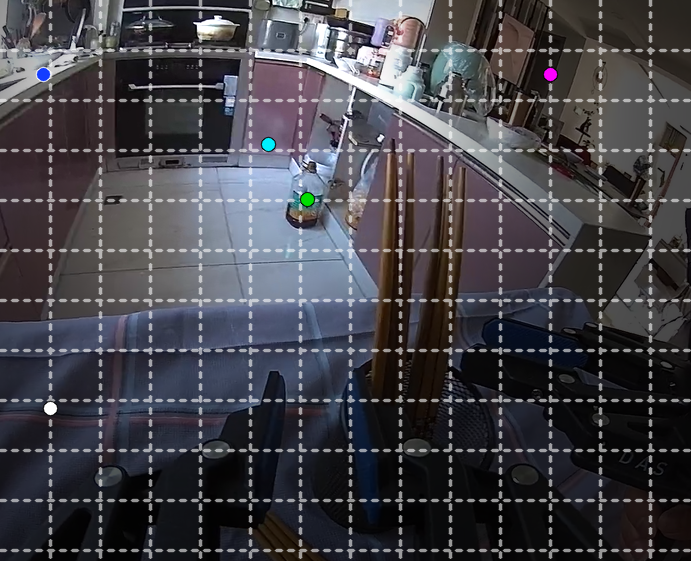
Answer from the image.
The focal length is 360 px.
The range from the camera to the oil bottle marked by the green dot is 6 feet.
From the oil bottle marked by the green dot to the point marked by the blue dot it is 4 feet.
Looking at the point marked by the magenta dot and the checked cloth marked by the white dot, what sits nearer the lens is the checked cloth marked by the white dot.
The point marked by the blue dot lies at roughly 3 feet from the camera.
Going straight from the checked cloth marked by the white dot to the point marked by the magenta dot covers 16 feet.
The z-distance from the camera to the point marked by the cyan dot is 7 feet.
